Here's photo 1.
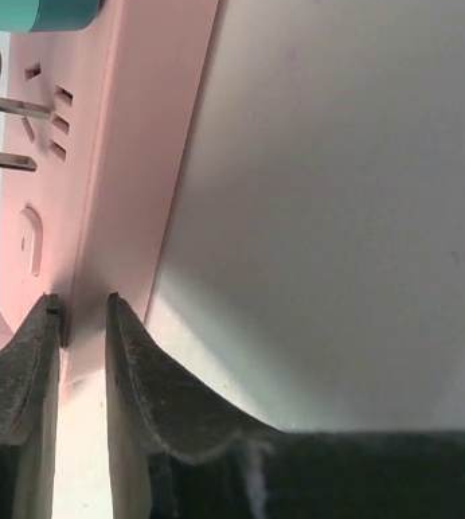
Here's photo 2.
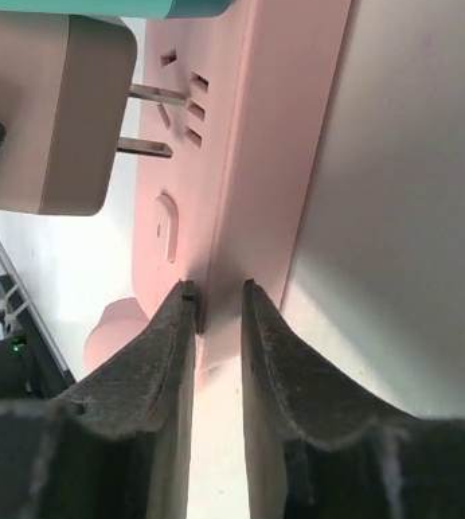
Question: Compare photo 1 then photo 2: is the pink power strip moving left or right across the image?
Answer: right

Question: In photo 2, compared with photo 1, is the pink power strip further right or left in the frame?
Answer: right

